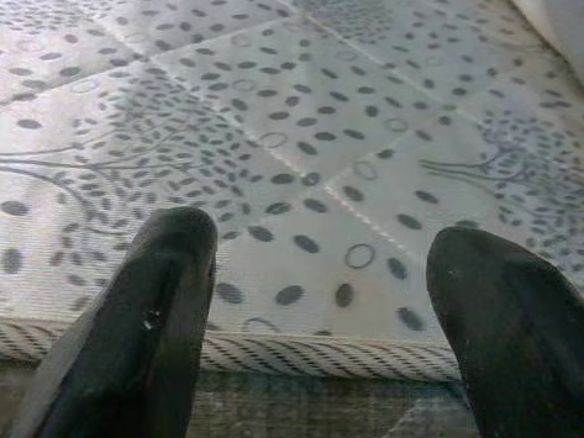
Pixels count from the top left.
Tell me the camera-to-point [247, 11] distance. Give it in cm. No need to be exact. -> 27 centimeters
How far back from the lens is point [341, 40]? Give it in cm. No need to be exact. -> 27 centimeters
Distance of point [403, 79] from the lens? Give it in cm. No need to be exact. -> 25 centimeters
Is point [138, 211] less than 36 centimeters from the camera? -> Yes
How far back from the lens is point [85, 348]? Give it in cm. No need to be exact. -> 6 centimeters
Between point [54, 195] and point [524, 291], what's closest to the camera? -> Point [524, 291]
